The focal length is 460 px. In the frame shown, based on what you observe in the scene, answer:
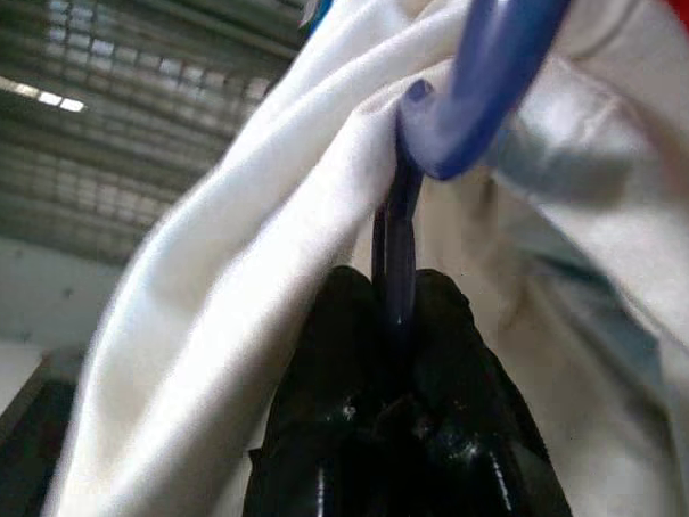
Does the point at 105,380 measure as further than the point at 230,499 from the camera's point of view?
Yes

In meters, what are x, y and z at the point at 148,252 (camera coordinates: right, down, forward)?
(-0.044, -0.001, 0.103)

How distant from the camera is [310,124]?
9.1 cm

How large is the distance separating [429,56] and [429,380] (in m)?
0.060

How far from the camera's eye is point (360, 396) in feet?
0.201

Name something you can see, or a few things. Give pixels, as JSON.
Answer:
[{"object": "glossy blue plastic hanger", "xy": [467, 111]}]

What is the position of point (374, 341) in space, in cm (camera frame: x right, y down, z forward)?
(0.5, 1.3, 7.0)

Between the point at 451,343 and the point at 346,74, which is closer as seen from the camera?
the point at 451,343

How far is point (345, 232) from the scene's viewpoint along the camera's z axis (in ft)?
0.246

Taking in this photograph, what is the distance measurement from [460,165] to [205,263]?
64 mm

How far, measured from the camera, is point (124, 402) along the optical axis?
99 mm

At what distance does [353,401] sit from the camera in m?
0.061

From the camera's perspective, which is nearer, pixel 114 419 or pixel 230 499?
pixel 230 499

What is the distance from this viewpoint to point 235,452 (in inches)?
2.85

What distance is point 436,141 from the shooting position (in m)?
0.061

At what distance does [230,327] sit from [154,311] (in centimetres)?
3.7

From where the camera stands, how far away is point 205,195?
0.099 m
